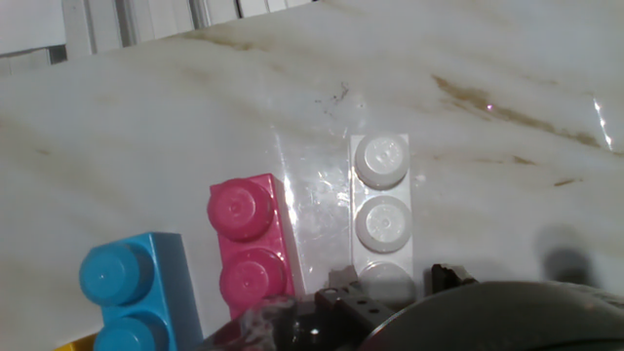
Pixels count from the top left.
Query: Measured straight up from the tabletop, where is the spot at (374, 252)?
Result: 2.4 cm
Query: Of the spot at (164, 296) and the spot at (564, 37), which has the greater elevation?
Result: The spot at (164, 296)
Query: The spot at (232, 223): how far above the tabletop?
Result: 5.7 cm
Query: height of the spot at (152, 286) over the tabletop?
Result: 3.9 cm
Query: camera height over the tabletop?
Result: 24.5 cm
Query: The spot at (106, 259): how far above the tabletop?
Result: 5.7 cm
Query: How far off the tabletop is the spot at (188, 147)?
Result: 0.0 cm
